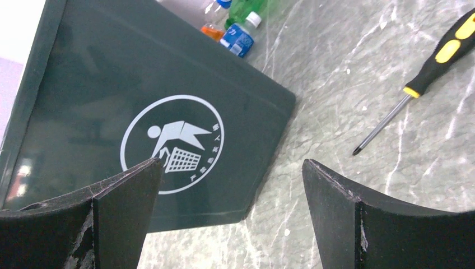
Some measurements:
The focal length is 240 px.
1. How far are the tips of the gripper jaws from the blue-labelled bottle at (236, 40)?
437 mm.
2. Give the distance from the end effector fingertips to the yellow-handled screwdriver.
273 mm.
